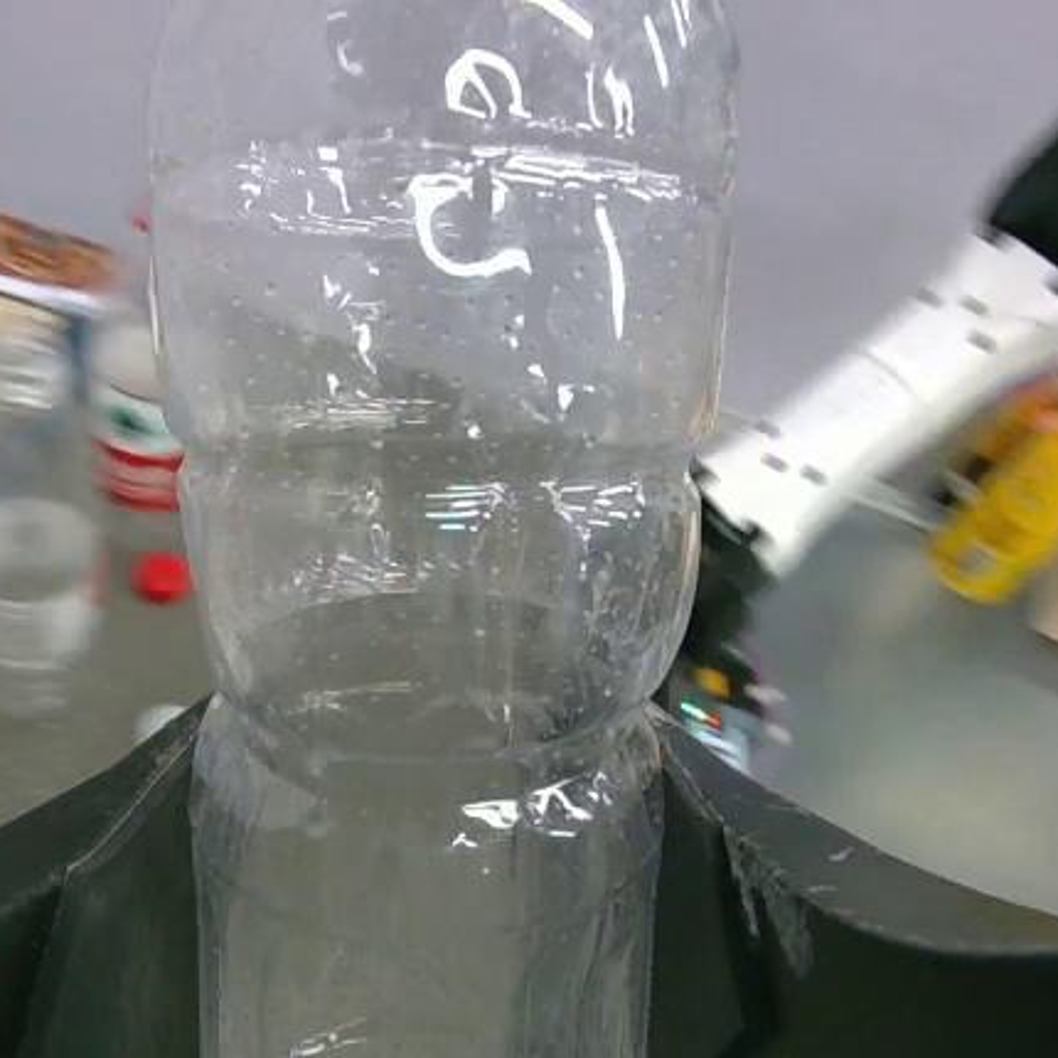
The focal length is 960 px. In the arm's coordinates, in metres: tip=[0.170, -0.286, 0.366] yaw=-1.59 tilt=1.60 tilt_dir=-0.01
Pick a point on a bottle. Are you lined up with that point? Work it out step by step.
Bottle: pixel (30, 559)
Spot straight below the gripper: (424, 715)
Gap right in the picture ≈ -0.132 m
Gap up in the picture ≈ 0.199 m
Picture right, in the arm's axes = (cos(yaw), sin(yaw)) = (cos(-1.59), sin(-1.59)) = (-0.019, -1.000)
Picture up, in the arm's axes = (-sin(yaw), cos(yaw)) = (1.000, -0.019)
Move = gap right × picture right + gap up × picture up = -0.132 × (-0.019, -1.000) + 0.199 × (1.000, -0.019) = (0.202, 0.128) m
Goal = tip + move = (0.170, -0.286) + (0.202, 0.128) = (0.372, -0.158) m
Length of the move = √(0.202² + 0.128²) = 0.239 m
Lined up (within 0.02 m)? 0.239 ≥ 0.02, so no
